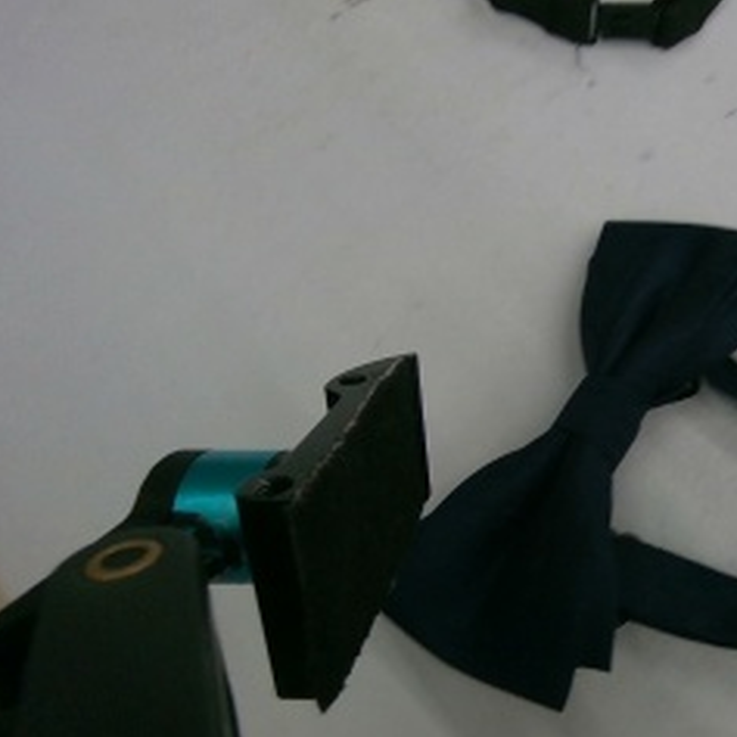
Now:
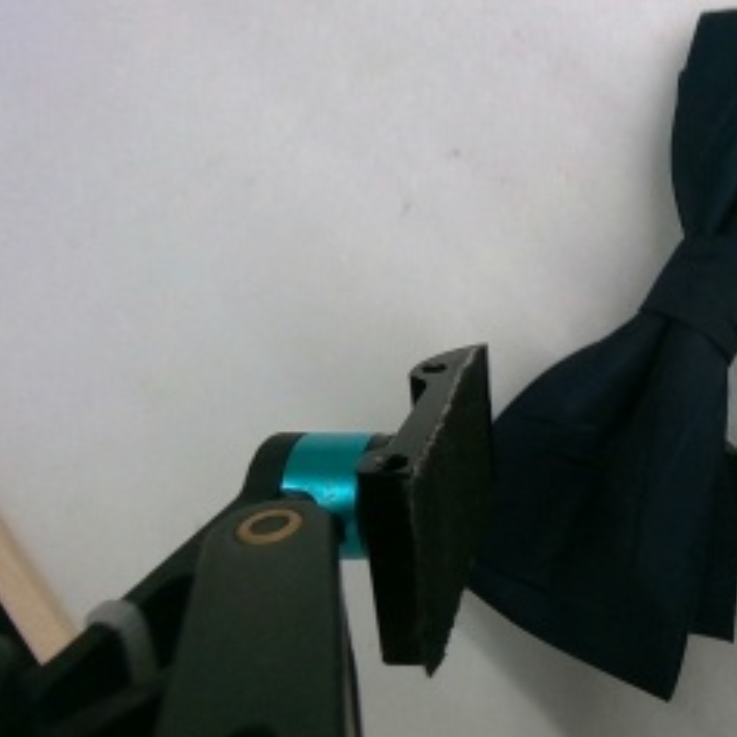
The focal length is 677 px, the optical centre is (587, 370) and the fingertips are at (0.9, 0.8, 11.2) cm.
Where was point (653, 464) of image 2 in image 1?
[556, 539]
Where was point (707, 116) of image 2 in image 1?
[606, 292]
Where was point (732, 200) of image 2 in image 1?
[619, 353]
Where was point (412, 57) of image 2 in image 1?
[390, 233]
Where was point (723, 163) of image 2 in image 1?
[614, 326]
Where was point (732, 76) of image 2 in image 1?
[624, 266]
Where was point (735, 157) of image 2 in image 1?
[623, 323]
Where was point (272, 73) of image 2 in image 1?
[279, 235]
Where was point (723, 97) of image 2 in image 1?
[617, 280]
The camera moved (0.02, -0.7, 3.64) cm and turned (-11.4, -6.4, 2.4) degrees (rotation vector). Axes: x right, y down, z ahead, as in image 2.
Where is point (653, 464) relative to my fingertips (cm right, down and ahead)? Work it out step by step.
In image 1: (556, 539)
Lens distortion: small
Without the rotation = (556, 539) rotated by (11.4, 6.4, -2.4) degrees = (636, 401)
Parallax in y = 401 - 464 = -63 px
Pixels from centre = 401 - 370 = 31 px
Depth = (focal length * move down - pixels from centre * move ahead) / parallax = (677 * (-0.7) - 31 * 3.64) / (-63) = (-473.9 - 112.84) / (-63) = -586.74 / (-63) = 9.3 cm
Right of the camera = (x - centre x) * depth / focal length = (653 - 587) * 9.3 / 677 = 0.9 cm
Down from the camera = (y - centre y) * depth / focal length = (464 - 370) * 9.3 / 677 = 1.3 cm
From the fingertips = (right, down, depth) - fingertips = (0.9, 1.3, 9.3) - (0.9, 0.8, 11.2) = (0.0, 0.5, -1.9) cm
Between the fingers? yes
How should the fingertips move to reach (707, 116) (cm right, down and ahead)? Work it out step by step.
In image 1: (606, 292)
Lens distortion: small
Without the rotation = (606, 292) rotated by (11.4, 6.4, -2.4) degrees = (679, 146)
Parallax in y = 146 - 116 = 30 px
Pixels from centre = 146 - 370 = -224 px
Depth = (focal length * move down - pixels from centre * move ahead) / parallax = (677 * (-0.7) - (-224) * 3.64) / 30 = (-473.9 - (-815.36)) / 30 = 341.46 / 30 = 11.4 cm
Right of the camera = (x - centre x) * depth / focal length = (707 - 587) * 11.4 / 677 = 2.0 cm
Down from the camera = (y - centre y) * depth / focal length = (116 - 370) * 11.4 / 677 = -4.3 cm
From the fingertips = (right, down, depth) - fingertips = (2.0, -4.3, 11.4) - (0.9, 0.8, 11.2) = (1.1, -5.1, 0.2) cm
Between the fingers? no
